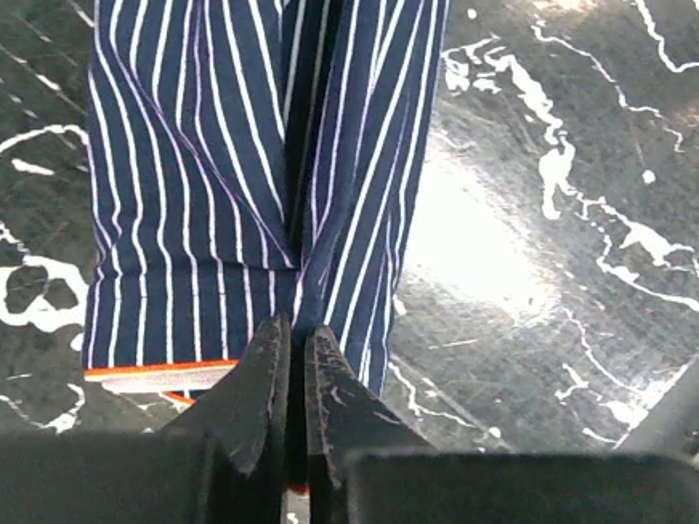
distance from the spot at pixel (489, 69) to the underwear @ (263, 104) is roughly 8.1 cm
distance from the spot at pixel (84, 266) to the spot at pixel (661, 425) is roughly 19.2 cm
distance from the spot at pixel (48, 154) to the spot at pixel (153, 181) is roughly 4.7 cm
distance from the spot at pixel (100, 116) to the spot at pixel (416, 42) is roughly 8.1 cm
